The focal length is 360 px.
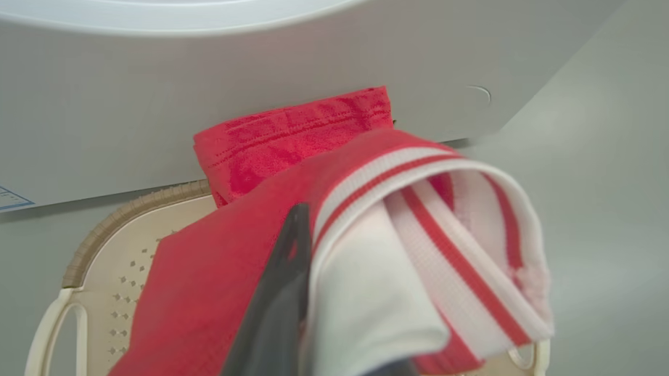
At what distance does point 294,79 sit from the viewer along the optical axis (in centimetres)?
24.3

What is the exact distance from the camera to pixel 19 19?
0.485 feet

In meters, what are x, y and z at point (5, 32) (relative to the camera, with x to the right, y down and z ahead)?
(-0.159, -0.075, 0.150)

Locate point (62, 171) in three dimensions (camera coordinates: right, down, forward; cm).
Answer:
(-23.0, -1.2, 28.1)

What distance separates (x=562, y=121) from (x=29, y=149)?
57.6cm

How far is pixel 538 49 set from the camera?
28.7 centimetres

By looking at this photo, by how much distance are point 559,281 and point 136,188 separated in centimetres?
44.0

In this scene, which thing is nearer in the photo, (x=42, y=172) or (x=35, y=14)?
(x=35, y=14)

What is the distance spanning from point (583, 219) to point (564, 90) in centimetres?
19.0

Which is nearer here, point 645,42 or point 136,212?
point 136,212

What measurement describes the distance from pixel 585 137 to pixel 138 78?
0.517 meters

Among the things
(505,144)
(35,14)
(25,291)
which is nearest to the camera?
(35,14)

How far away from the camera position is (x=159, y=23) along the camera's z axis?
17.4 centimetres

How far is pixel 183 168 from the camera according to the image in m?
0.320

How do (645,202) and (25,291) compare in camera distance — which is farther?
(645,202)

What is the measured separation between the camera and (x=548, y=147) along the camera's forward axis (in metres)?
0.453

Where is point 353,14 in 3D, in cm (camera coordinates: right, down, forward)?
(1.1, -10.1, 19.9)

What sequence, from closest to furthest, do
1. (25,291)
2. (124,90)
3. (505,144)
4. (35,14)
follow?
1. (35,14)
2. (124,90)
3. (25,291)
4. (505,144)

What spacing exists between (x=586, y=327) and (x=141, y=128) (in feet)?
1.473

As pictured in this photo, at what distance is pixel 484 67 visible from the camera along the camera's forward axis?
0.959ft

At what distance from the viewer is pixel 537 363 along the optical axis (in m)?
0.205

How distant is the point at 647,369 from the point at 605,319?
57 millimetres

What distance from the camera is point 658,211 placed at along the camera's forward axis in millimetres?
443
